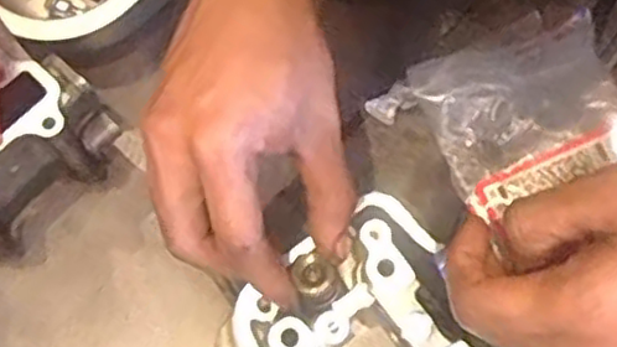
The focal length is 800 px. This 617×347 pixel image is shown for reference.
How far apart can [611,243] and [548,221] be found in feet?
0.07

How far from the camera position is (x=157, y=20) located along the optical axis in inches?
19.50

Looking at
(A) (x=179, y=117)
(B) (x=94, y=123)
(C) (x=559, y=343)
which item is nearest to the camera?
(C) (x=559, y=343)

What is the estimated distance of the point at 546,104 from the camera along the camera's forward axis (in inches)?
13.06

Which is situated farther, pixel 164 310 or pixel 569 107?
pixel 164 310

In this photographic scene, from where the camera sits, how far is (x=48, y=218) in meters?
0.46

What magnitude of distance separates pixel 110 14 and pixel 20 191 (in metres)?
0.11

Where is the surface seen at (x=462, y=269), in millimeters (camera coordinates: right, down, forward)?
(57, 36, 300)

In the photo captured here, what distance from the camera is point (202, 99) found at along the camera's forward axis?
0.30 m

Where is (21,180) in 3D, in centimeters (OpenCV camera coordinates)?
(-15.1, 0.3, 41.8)

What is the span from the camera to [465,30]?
0.49 metres

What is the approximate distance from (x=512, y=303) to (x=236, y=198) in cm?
10.8

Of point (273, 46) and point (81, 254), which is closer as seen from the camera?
point (273, 46)

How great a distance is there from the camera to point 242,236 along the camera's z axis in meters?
0.31

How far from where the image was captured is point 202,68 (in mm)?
308

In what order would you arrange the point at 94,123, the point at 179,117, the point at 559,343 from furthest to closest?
1. the point at 94,123
2. the point at 179,117
3. the point at 559,343

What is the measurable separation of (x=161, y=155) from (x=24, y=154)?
125mm

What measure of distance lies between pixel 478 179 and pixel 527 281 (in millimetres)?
62

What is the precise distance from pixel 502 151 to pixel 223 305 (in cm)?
18.2

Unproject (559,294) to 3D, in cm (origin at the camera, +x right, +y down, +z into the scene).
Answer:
(8.5, 4.1, 27.2)

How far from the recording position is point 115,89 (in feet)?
1.60

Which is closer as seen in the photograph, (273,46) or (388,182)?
(273,46)

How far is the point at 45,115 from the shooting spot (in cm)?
38.5
